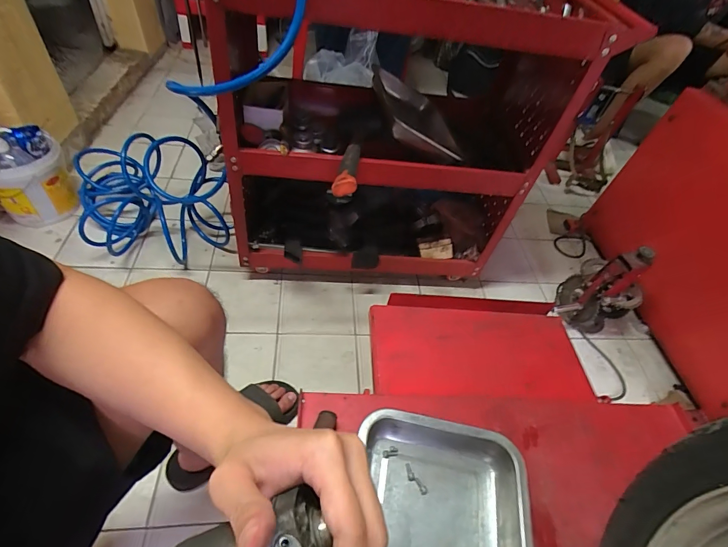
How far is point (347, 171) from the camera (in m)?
0.698
